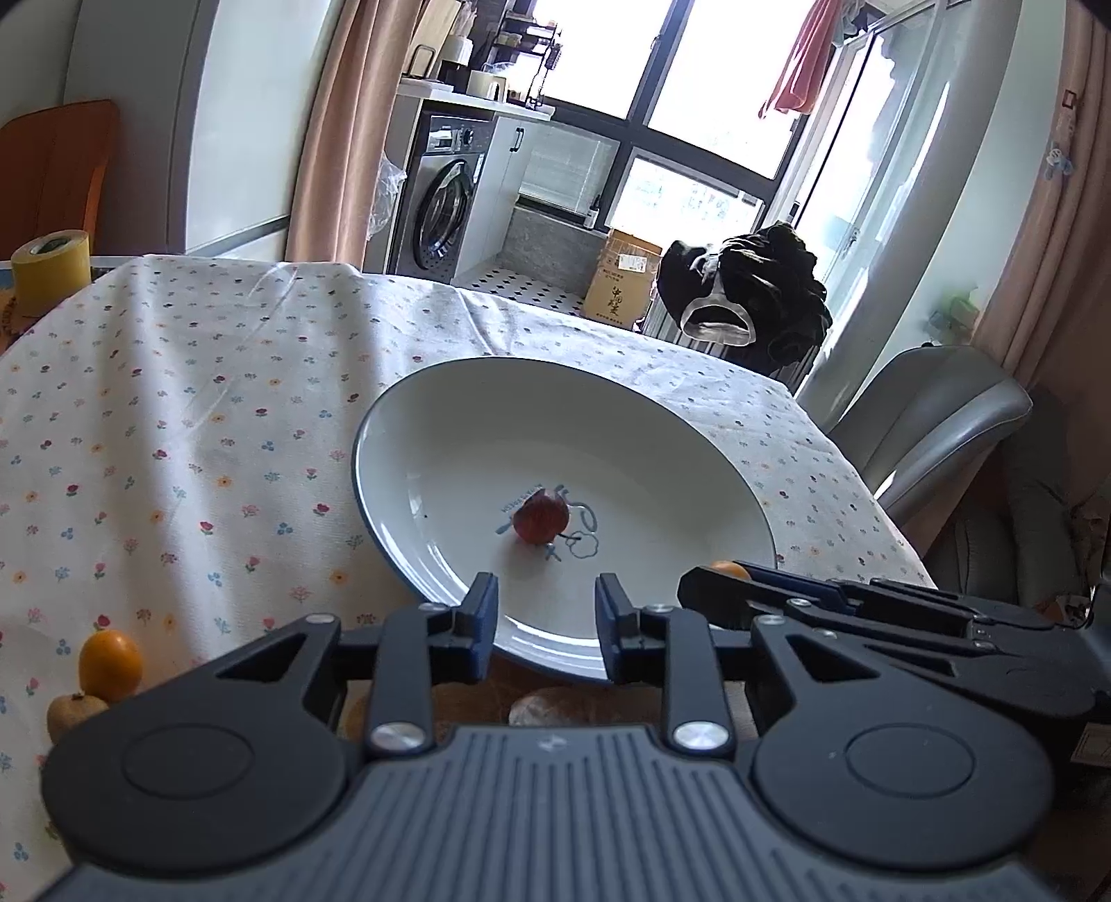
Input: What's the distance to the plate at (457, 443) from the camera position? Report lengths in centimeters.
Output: I'd say 26.6 centimeters.
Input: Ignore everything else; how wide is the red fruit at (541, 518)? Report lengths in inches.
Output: About 1.1 inches across.
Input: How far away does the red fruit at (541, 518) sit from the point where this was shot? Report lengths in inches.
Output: 9.2 inches or so.
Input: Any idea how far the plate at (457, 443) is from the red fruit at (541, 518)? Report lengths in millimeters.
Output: The distance is about 65 millimeters.
